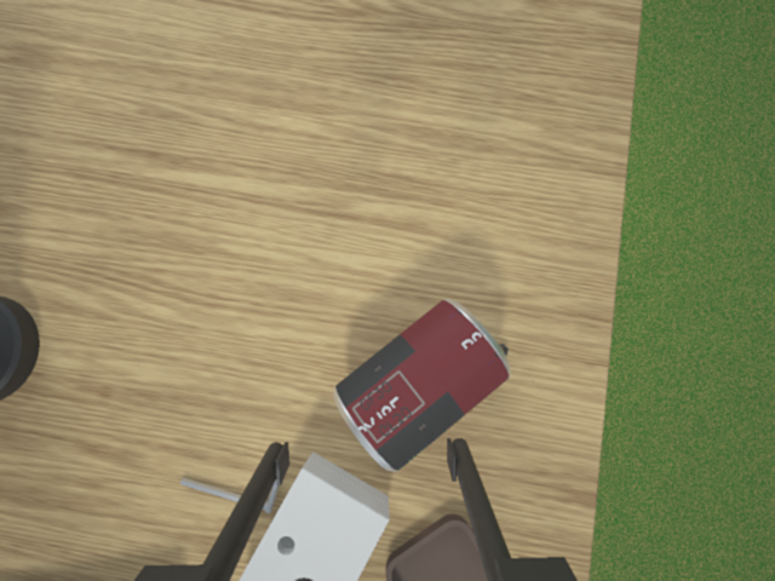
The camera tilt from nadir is 8 deg.
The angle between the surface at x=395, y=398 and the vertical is 80 deg.
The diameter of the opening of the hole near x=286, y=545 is 1.2 centimetres.
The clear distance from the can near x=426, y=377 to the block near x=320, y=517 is 2.9 centimetres.
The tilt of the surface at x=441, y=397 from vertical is 72 deg.
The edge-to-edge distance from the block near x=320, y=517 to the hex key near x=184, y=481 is 0.5 centimetres.
